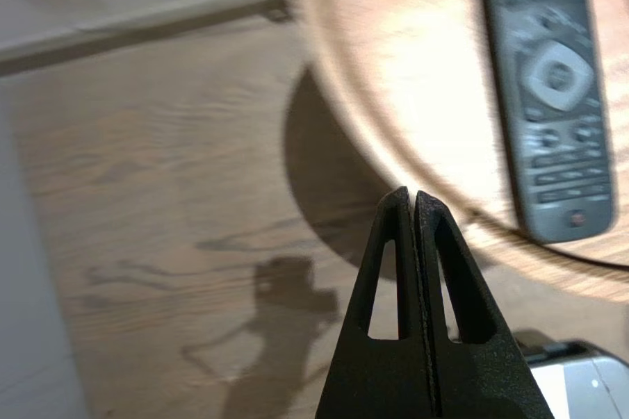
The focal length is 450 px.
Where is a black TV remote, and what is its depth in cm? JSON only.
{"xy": [543, 47], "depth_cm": 23.2}
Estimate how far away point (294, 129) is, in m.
0.862
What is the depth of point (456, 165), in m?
0.247
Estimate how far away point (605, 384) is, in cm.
58.6
